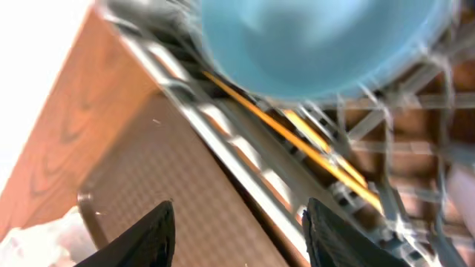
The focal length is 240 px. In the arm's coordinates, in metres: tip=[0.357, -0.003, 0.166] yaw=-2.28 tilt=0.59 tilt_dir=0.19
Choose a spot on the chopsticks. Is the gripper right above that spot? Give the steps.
Chopsticks: at (312, 133)
Going straight down, the gripper lands at: (310, 158)
Gap right in the image ≈ 0.000 m
Gap up in the image ≈ 0.024 m
Image right, in the arm's axes = (cos(yaw), sin(yaw)) = (cos(-2.28), sin(-2.28)) = (-0.651, -0.759)
Image up, in the arm's axes = (-sin(yaw), cos(yaw)) = (0.759, -0.651)
Move = gap right × image right + gap up × image up = 0.000 × (-0.651, -0.759) + 0.024 × (0.759, -0.651) = (0.018, -0.016) m
Goal = tip + move = (0.357, -0.003) + (0.018, -0.016) = (0.375, -0.019) m
Distance to move = √(0.018² + (-0.016)²) = 0.024 m
Lined up (within 0.02 m)? 0.024 ≥ 0.02, so no
